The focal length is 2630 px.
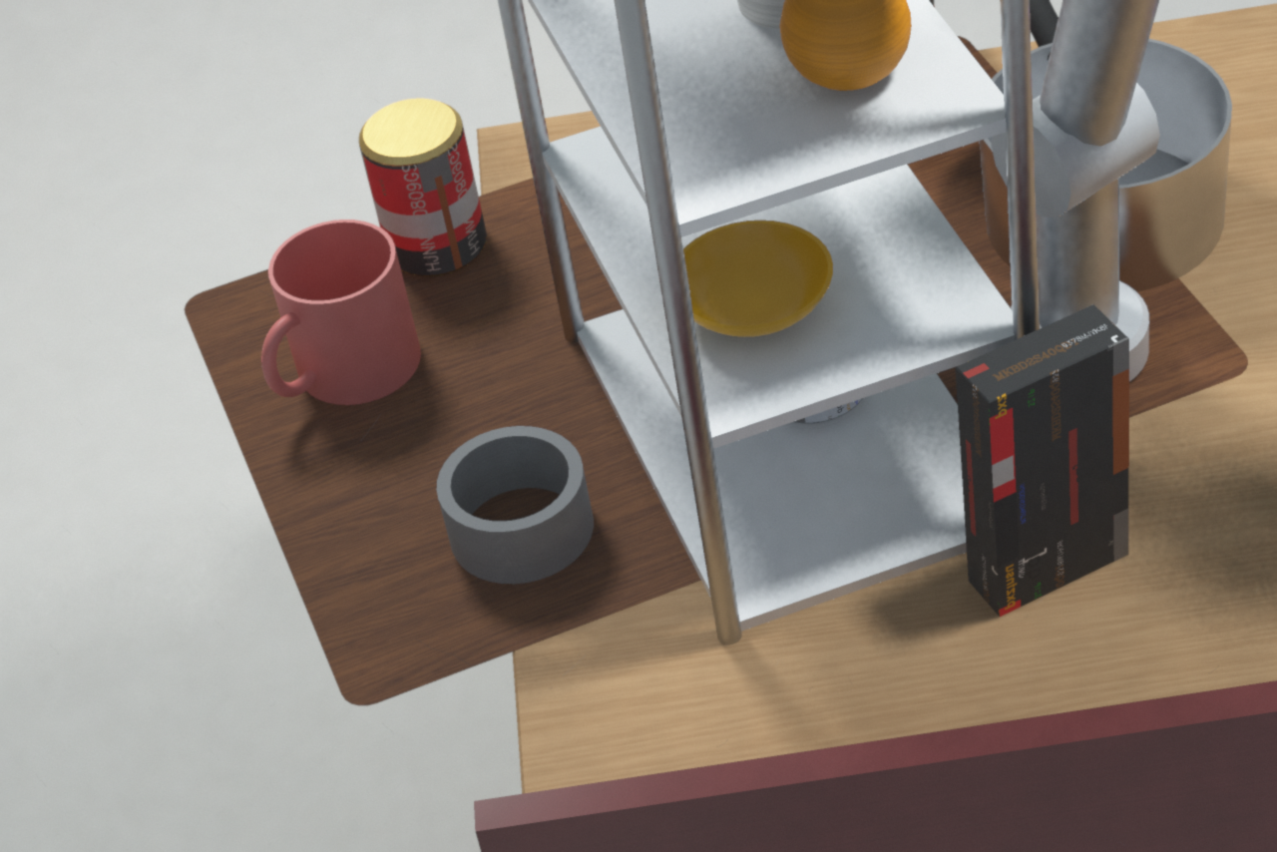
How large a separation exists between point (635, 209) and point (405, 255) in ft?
0.919

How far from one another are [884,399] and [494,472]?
0.260 metres

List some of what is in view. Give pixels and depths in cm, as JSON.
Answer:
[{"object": "bowl", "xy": [755, 276], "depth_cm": 158.2}]

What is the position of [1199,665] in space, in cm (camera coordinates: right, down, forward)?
(33.0, 14.1, 154.3)

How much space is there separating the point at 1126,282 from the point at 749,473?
0.299m

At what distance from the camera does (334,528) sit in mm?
1718

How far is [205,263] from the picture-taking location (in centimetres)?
291.9

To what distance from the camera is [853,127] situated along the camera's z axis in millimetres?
1425

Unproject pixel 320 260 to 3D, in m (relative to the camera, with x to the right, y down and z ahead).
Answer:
(-0.220, -0.114, 1.817)

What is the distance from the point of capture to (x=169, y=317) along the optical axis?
9.383 ft

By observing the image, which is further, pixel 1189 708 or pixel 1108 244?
pixel 1108 244

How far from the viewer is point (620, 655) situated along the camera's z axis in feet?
5.272

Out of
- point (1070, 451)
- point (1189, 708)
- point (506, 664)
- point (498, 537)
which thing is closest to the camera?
point (1189, 708)

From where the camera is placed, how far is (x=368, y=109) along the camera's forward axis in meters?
3.088

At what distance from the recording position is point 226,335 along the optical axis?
6.141ft

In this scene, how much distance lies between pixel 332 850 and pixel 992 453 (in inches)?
39.55

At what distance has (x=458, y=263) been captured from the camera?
1882 mm

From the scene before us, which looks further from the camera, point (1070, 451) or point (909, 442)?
point (909, 442)
